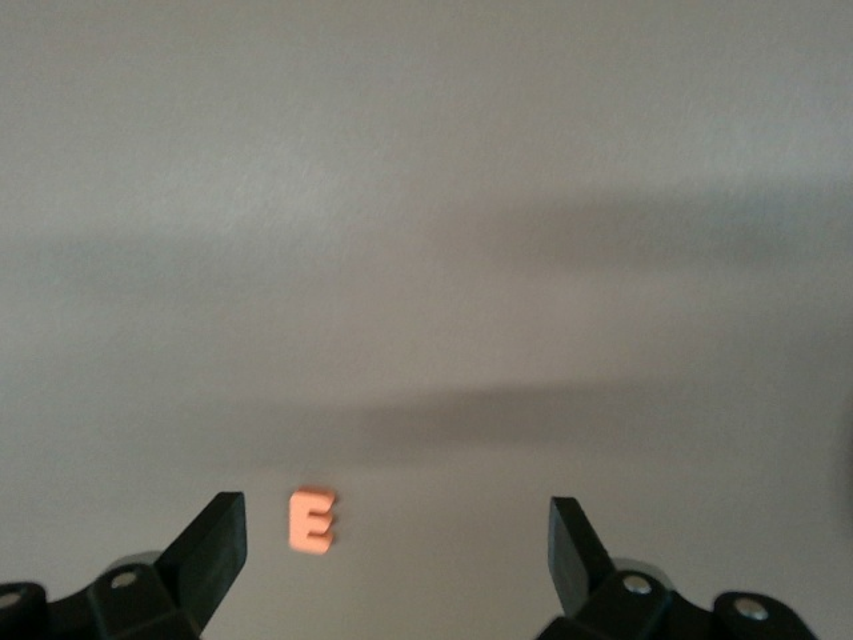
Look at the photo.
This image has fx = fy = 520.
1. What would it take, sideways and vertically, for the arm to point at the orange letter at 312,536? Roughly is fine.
left: 0.05 meters, then down: 0.05 meters
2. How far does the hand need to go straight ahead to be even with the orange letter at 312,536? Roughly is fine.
0.09 meters
